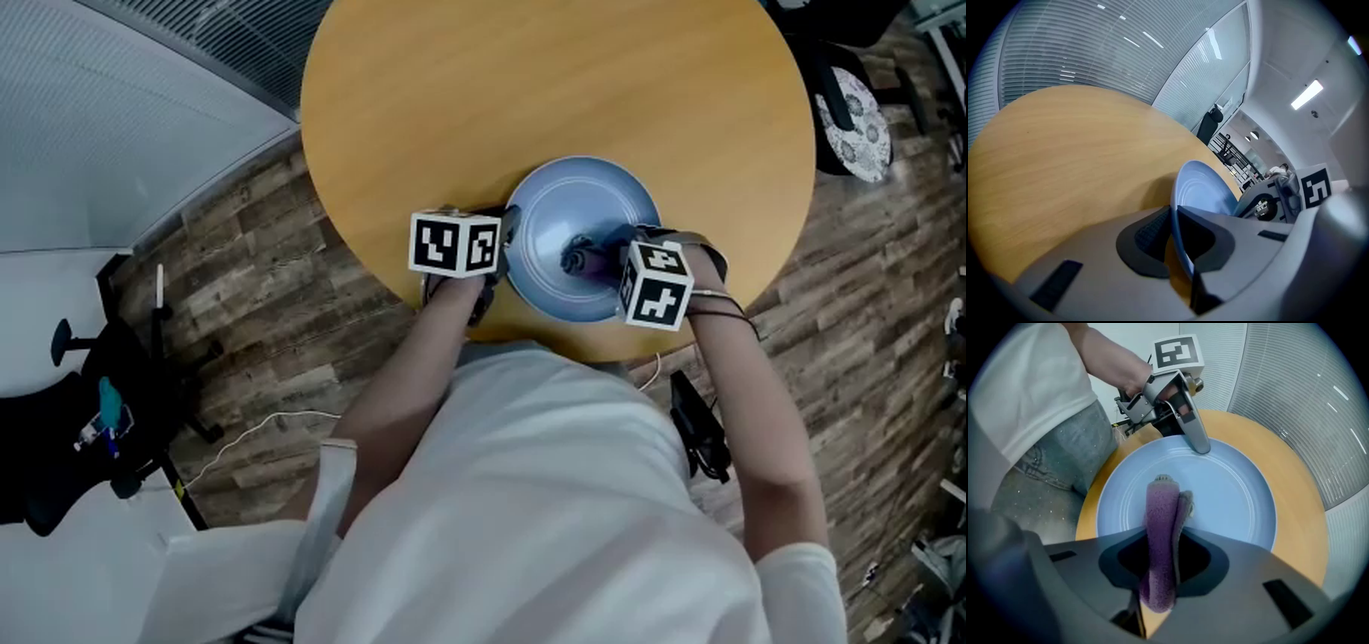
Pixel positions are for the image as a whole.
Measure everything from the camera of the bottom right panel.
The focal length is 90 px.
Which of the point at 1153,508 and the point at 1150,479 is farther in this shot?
the point at 1150,479

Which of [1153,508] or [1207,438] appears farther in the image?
[1207,438]

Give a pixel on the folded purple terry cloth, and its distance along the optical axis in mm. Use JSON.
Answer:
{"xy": [1159, 524], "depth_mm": 75}

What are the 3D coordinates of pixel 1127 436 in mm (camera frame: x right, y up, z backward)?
(-671, 762, -1474)

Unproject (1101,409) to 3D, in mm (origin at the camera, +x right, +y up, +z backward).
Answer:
(-129, 141, -138)

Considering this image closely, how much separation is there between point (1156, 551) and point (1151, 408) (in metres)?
0.188

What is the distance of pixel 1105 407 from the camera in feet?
4.388

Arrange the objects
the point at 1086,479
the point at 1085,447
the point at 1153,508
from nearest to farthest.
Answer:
1. the point at 1153,508
2. the point at 1085,447
3. the point at 1086,479

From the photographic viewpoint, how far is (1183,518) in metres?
0.076

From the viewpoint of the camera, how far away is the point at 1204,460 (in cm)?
16.4

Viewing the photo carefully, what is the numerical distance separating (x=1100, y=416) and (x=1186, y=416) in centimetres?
15.6

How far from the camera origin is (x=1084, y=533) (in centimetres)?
11.6

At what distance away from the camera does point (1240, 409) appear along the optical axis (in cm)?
55.5

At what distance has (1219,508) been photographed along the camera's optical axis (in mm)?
129

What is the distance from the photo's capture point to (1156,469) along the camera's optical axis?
0.536 ft

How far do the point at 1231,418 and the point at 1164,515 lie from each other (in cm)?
48.5

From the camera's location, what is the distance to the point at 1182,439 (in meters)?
0.163

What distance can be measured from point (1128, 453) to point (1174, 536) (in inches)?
7.62
